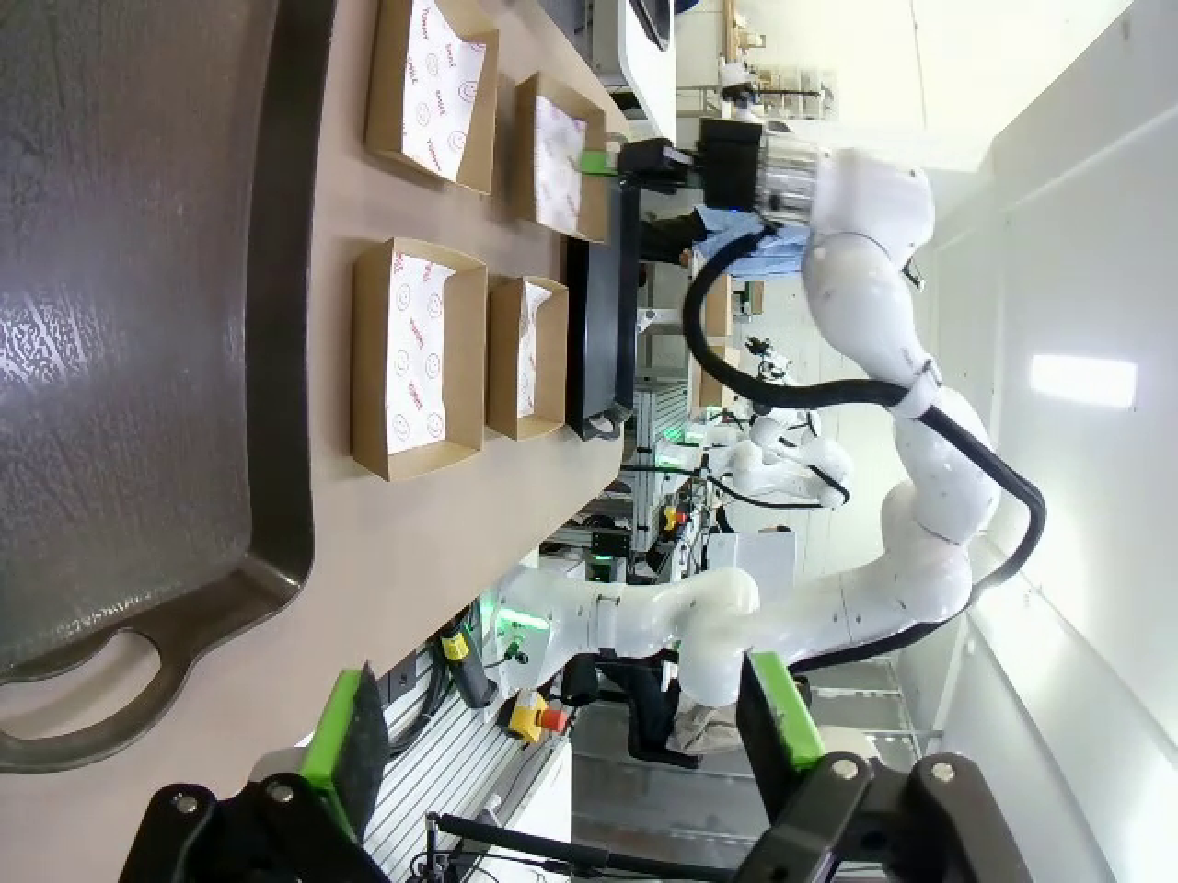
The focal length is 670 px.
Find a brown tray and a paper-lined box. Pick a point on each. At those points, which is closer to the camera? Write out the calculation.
Brown tray: pixel (161, 127), depth ≈ 22.1 cm
Paper-lined box: pixel (518, 385), depth ≈ 57.8 cm
Comparison: 22.1 < 57.8
Closer to the camera: brown tray
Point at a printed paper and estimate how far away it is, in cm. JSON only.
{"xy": [444, 65], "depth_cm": 42.7}
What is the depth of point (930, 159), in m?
3.69
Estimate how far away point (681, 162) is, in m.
0.59
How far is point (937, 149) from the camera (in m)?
3.66
